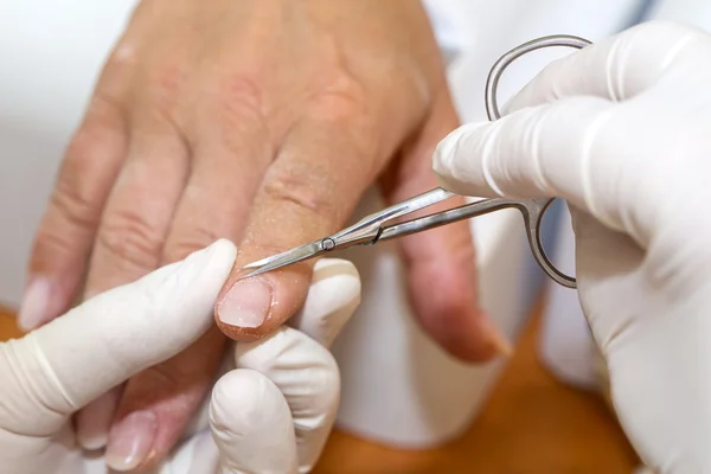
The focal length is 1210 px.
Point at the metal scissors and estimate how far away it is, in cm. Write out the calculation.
Location: (429, 198)
Edges: (242, 276), (588, 44)
Size in pixels = √((588 − 242)² + (276 − 44)²) = 417 px
Real size ≈ 9.3 cm
Distance = focal length × real size / size in pixels = 1210 × 9.3 / 417 = 27.0 cm
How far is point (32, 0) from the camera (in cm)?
38.8
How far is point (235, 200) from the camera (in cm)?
31.1
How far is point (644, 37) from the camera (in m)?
0.24
